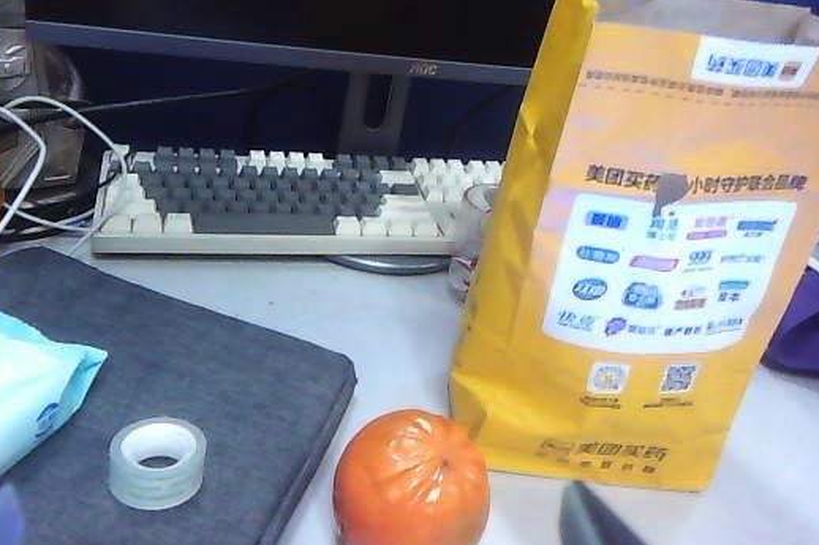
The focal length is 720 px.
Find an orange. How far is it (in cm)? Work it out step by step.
Location: (410, 492)
Edge pixels: (334, 494), (489, 494)
Size in the image = 489 - 334 = 155 px
Actual size ≈ 7.4 cm
Depth = focal length * actual size / size in the image = 720 * 7.4 / 155 = 34.4 cm
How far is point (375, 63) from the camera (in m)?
0.601
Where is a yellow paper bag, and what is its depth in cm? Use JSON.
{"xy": [650, 250], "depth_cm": 34.5}
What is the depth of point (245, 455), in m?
0.380
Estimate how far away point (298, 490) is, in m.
0.374
